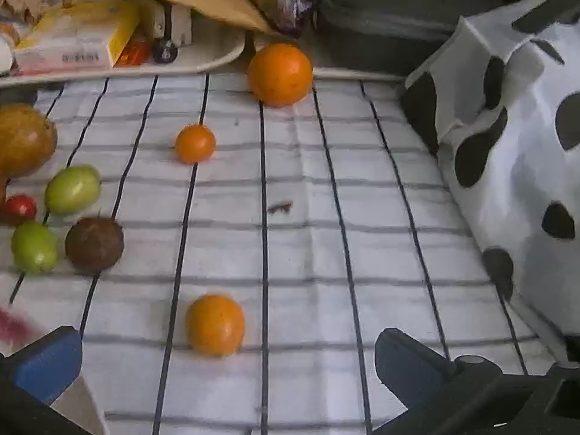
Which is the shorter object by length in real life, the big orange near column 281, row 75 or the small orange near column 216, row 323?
The small orange.
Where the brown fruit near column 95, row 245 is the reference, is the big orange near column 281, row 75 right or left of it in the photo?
Right.
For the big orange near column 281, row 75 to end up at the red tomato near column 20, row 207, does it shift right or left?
Left.
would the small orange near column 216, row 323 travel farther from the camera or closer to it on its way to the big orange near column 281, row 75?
Farther.
